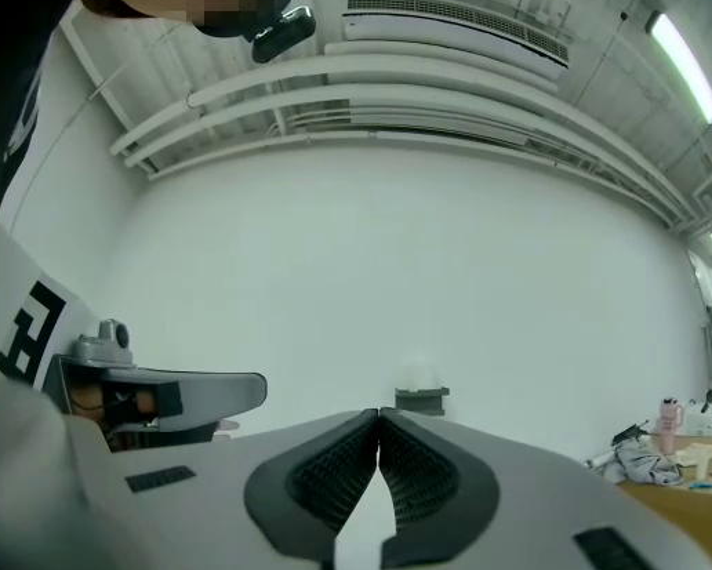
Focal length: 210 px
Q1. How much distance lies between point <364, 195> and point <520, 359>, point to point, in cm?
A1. Looks like 103.2 cm.

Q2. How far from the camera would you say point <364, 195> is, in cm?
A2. Estimated at 100.8 cm.

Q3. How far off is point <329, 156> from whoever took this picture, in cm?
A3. Roughly 115.3 cm from the viewpoint.

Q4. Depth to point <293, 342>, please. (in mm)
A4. It's 758 mm away.

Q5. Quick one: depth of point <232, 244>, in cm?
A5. Point <232, 244> sits about 96.0 cm away.

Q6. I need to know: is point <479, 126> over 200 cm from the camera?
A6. No

